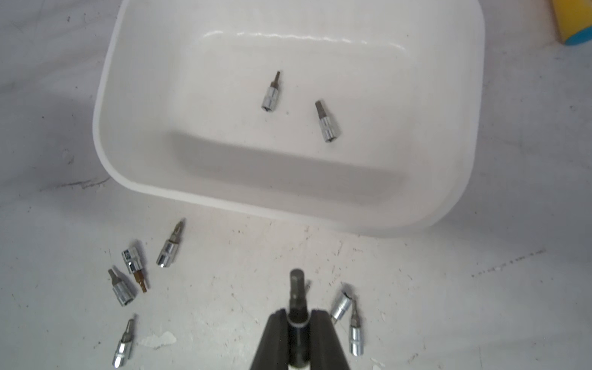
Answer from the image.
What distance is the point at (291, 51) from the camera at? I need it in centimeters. around 23 cm
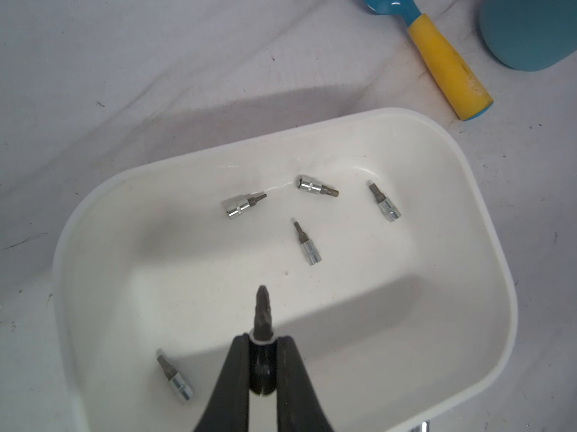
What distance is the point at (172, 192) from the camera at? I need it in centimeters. around 15 cm
